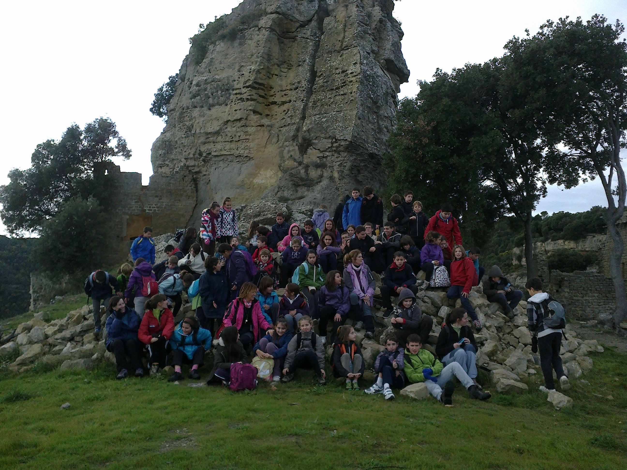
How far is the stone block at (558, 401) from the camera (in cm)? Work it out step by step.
Endpoints: (548, 393), (571, 406)
Real span ~ 37.9 cm
Apparent span = sqrt((571 - 548)**2 + (406 - 393)**2) = 26 px
Focal length ~ 510 px
Distance from the camera = focal length * real span / apparent span = 510 * 37.9 / 26 = 743.4 cm
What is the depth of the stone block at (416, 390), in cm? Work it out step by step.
Endpoints: (400, 394), (427, 389)
Real span ~ 38.6 cm
Apparent span = sqrt((427 - 400)**2 + (394 - 389)**2) = 27 px
Distance from the camera = focal length * real span / apparent span = 510 * 38.6 / 27 = 729.1 cm
